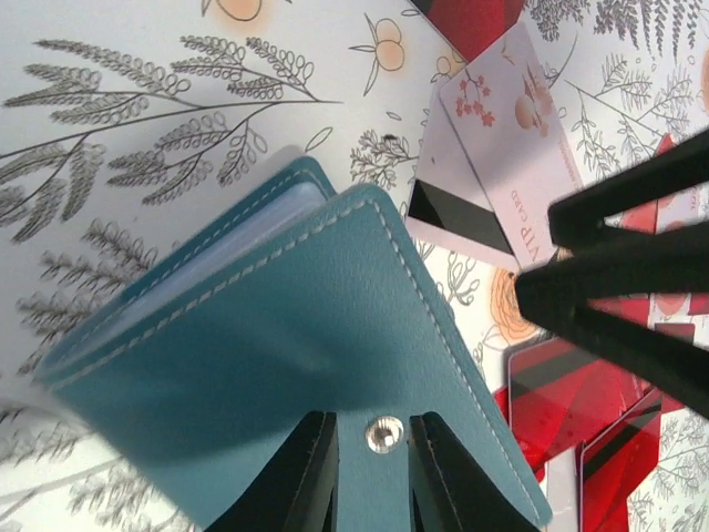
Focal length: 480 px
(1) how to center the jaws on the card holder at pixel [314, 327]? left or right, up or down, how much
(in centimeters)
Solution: 1.2 cm to the left; 2.2 cm up.
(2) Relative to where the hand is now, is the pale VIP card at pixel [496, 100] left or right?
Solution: Right.
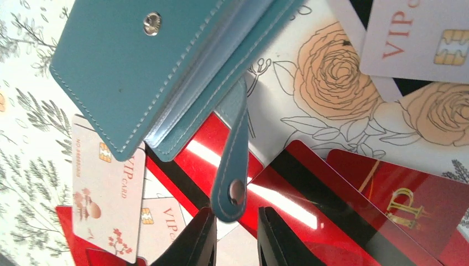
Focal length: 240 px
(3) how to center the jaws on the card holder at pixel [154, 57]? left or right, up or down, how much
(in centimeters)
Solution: 3.3 cm to the left; 6.0 cm up.
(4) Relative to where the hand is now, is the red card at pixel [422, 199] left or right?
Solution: Right.
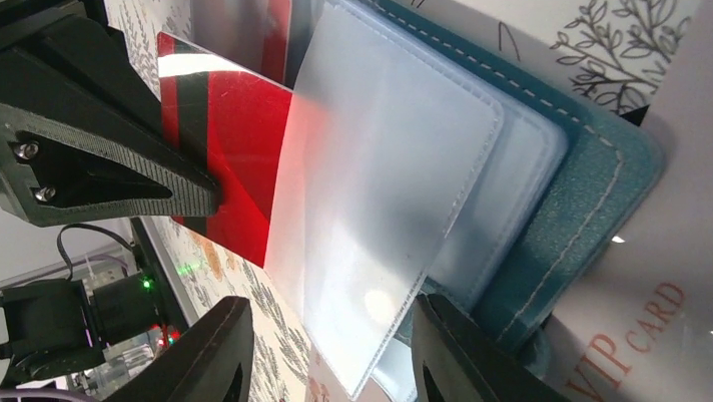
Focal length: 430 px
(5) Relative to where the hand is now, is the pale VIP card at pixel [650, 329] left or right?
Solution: Right.
